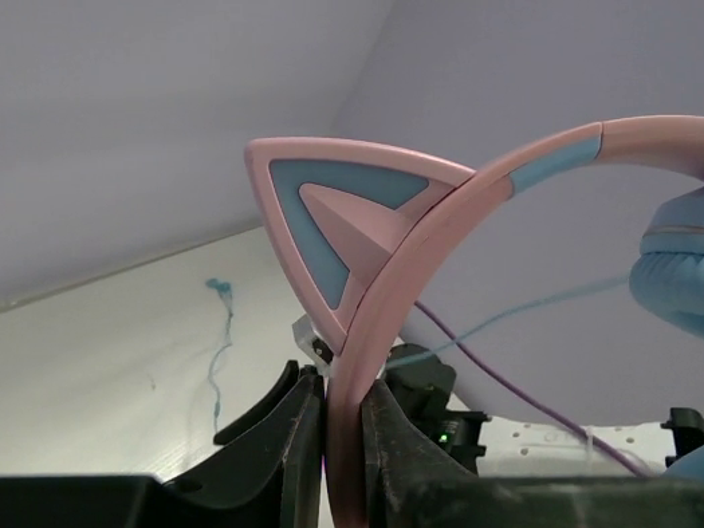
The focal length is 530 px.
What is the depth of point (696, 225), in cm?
13.2
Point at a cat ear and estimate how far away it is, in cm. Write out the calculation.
Pixel: (339, 201)
Endpoints: (248, 145), (392, 252)
Span in the image = sqrt((392 - 248)^2 + (252 - 145)^2) = 179 px
True span ≈ 4.2 cm
Depth = focal length * true span / span in the image = 530 * 4.2 / 179 = 12.4 cm
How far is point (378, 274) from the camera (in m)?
0.126
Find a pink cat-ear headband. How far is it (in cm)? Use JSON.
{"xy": [364, 217], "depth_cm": 12.3}
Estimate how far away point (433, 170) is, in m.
0.122
